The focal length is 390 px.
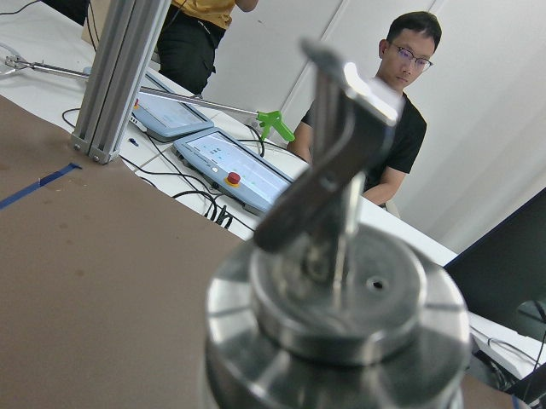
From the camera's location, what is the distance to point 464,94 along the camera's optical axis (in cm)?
226.1

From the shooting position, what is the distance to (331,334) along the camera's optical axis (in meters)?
0.118

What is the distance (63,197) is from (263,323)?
1.595 ft

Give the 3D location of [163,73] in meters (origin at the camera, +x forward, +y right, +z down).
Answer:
(1.369, -0.384, -0.450)

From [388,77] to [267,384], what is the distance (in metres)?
1.519

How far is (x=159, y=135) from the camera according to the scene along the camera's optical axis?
936 mm

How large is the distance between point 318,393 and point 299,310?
0.96 inches

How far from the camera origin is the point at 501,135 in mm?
2313

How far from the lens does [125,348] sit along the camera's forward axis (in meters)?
0.407

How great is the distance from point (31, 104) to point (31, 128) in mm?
267

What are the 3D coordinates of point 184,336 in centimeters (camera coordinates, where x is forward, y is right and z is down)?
(45.2, -10.2, 15.4)

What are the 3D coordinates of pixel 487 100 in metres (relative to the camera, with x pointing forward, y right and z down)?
(2.253, 1.221, -0.586)

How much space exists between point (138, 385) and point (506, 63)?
8.032 ft

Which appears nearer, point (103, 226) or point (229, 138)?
point (103, 226)

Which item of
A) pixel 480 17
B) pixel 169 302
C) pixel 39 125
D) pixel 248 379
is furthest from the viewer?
pixel 480 17

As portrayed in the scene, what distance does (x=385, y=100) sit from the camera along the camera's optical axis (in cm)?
11.2

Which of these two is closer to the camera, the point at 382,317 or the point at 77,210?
the point at 382,317

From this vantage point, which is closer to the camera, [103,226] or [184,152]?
[103,226]

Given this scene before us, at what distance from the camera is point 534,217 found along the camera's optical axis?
624 mm

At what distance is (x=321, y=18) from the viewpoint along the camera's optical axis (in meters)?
2.233

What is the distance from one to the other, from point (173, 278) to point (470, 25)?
2.252 m

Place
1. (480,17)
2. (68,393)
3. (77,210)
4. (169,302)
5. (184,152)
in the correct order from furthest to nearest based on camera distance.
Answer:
(480,17), (184,152), (77,210), (169,302), (68,393)

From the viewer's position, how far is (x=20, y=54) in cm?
93.4
